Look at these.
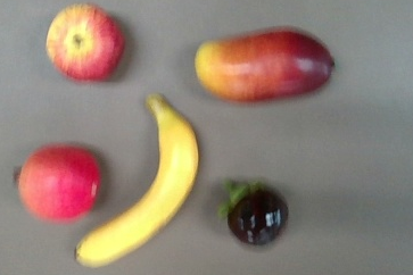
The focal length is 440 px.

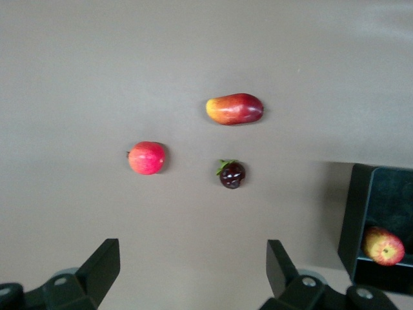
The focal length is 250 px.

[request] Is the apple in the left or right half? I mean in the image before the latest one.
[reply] Left.
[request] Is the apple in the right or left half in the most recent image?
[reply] Right.
